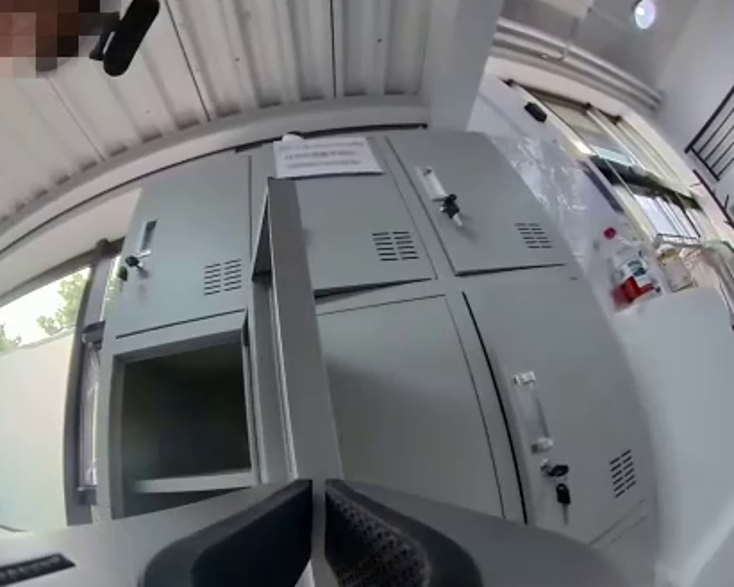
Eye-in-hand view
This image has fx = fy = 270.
How far is the spot at <388, 480> from me, looking through this camera? I need it in cm.
=> 28.0
What depth does the camera see the spot at <306, 165> at? I need it in cm.
=> 54.2
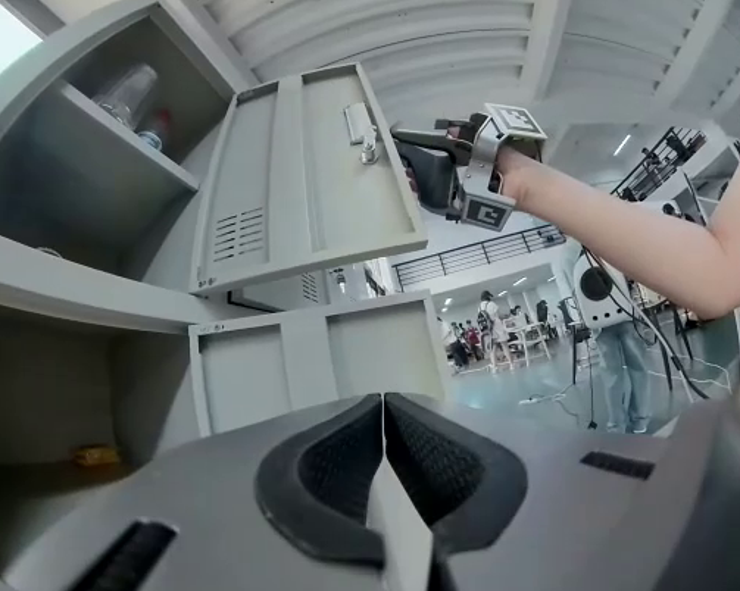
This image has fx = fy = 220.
How far is the spot at <299, 196> from me, looking through this camera? I need it in cm.
=> 24.9
What depth does the camera see the spot at <208, 403> at? I need it in cm.
=> 18.5
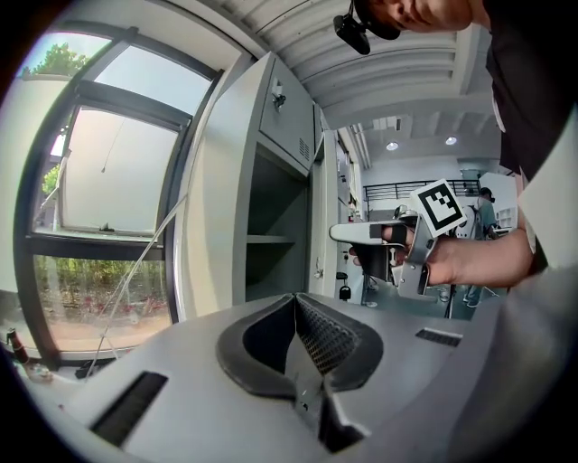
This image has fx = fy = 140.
How far is the spot at <332, 122> from me, looking through this camera? I need it in cm.
=> 147.1
What depth does the camera see the spot at <265, 288> at? I need it in cm.
=> 54.0
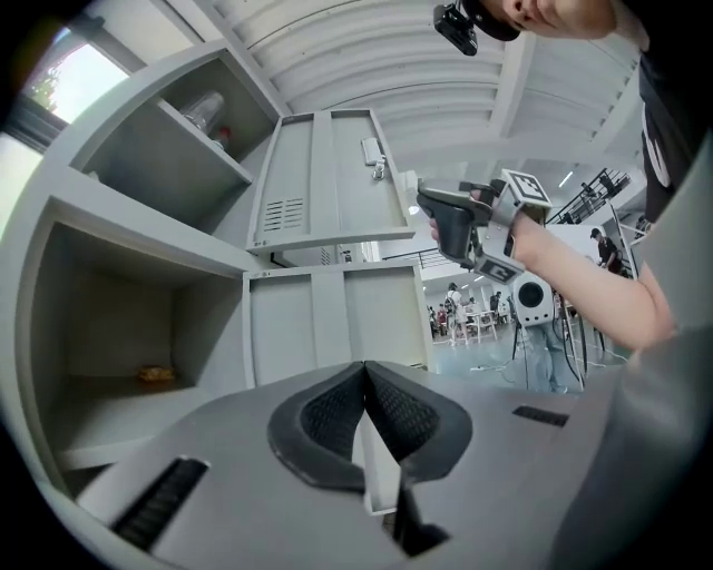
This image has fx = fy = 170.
How far is the spot at <484, 326> from me, looking through this camera? I need it in cm.
=> 409.4
What depth does the camera see the spot at <426, 248> at? I need it in cm.
=> 607.5
